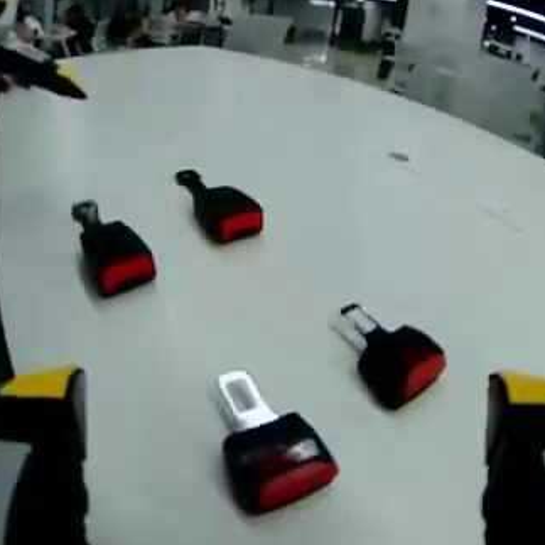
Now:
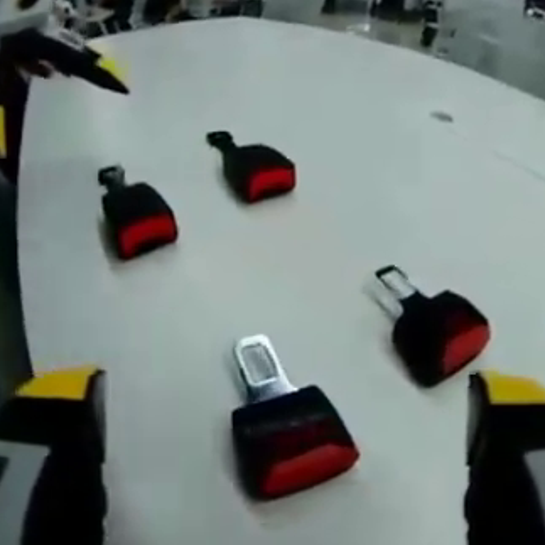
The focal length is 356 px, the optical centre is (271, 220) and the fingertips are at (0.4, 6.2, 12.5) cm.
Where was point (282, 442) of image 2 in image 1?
[270, 463]
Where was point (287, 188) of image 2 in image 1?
[256, 230]
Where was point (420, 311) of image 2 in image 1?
[382, 344]
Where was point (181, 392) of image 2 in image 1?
[172, 423]
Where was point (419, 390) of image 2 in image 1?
[384, 414]
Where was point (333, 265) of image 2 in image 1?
[300, 305]
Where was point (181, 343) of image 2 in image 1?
[167, 378]
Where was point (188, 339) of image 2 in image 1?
[173, 375]
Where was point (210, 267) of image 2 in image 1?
[187, 306]
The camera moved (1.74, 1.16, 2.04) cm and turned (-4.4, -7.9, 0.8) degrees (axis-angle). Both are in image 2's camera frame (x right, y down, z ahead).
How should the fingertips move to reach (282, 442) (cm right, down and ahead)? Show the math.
In image 1: (270, 463)
Lens distortion: noticeable, but triangulation still works here
Corrected for the turn = (270, 463) rotated by (4.4, 7.9, -0.8) degrees = (321, 427)
Shift in x = 321 - 282 = 39 px
Pixels from centre = 321 - 271 = 50 px
Depth = (focal length · move right - pixels from centre · move ahead) / shift = (356 · 1.74 - 50 · 2.04) / 39 = (619.44 - 102) / 39 = 517.44 / 39 = 13.3 cm
Right of the camera ≈ 0.5 cm
Down from the camera ≈ 9.6 cm
From the fingertips = (right, down, depth) - fingertips = (0.5, 9.6, 13.3) - (0.4, 6.2, 12.5) = (0.1, 3.4, 0.8) cm
Between the fingers? no
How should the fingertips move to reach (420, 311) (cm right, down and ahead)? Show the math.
In image 1: (382, 344)
Lens distortion: too large to triangulate
Depth ≈ 18.8 cm
Right of the camera ≈ 8.6 cm
Down from the camera ≈ 5.3 cm
From the fingertips = (right, down, depth) - fingertips = (8.6, 5.3, 18.8) - (0.4, 6.2, 12.5) = (8.2, -0.9, 6.3) cm
Between the fingers? no
